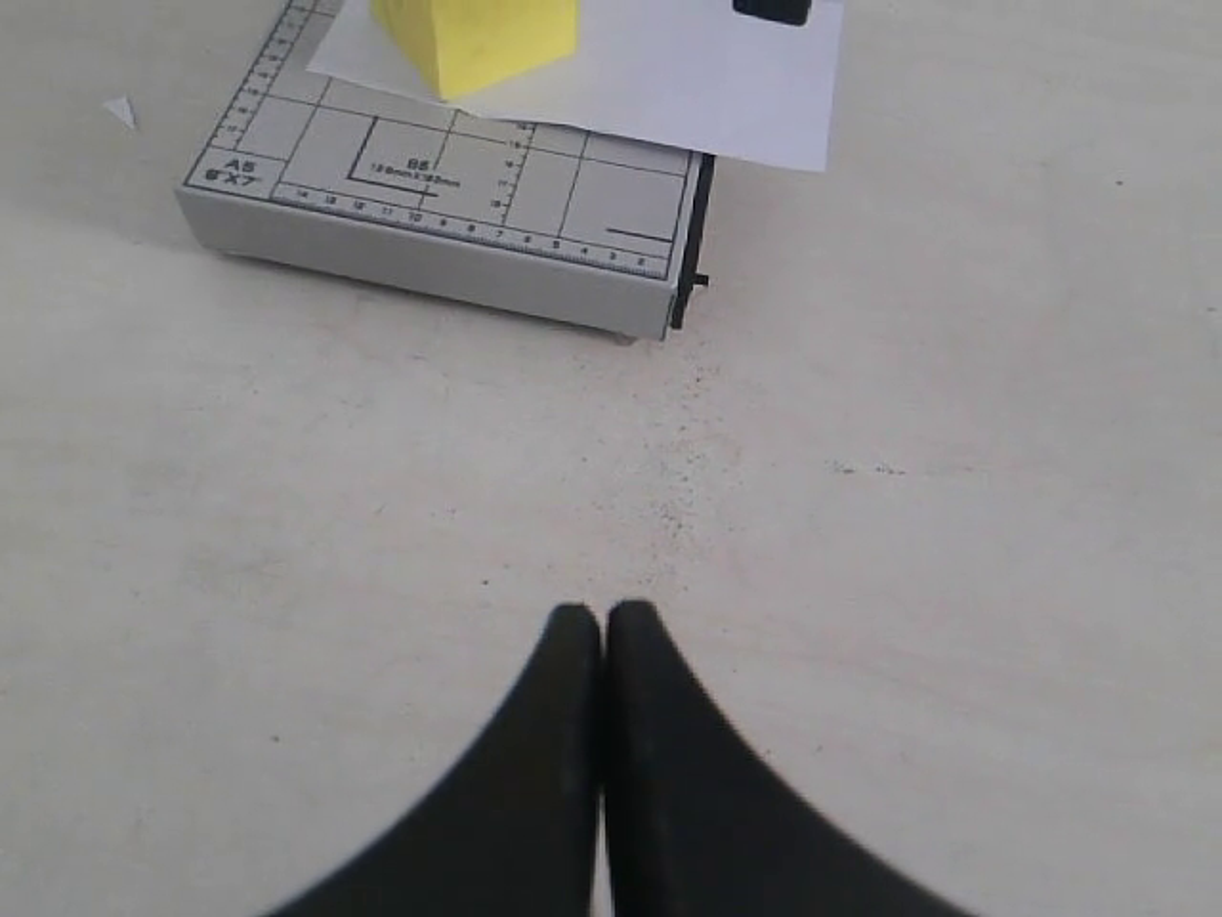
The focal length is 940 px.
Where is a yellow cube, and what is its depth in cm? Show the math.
Pixel: (476, 37)
Opposite edges: (401, 50), (575, 50)
Apparent size = 575 − 401 = 174 px
Actual size ≈ 6.8 cm
Depth = focal length × actual size ÷ apparent size = 940 × 6.8 ÷ 174 = 36.7 cm
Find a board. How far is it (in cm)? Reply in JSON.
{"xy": [440, 211], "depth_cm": 33.3}
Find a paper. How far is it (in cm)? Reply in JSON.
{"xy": [690, 77], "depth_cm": 37.6}
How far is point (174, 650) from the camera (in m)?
0.284
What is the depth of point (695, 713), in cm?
8.8
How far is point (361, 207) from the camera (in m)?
0.332
